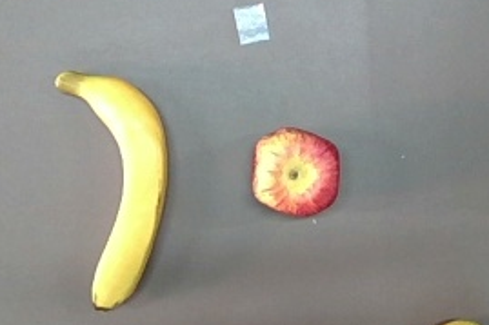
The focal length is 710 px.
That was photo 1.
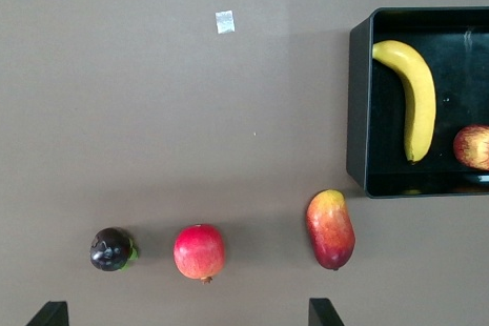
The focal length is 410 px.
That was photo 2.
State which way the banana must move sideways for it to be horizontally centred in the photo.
left
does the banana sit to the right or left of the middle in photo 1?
left
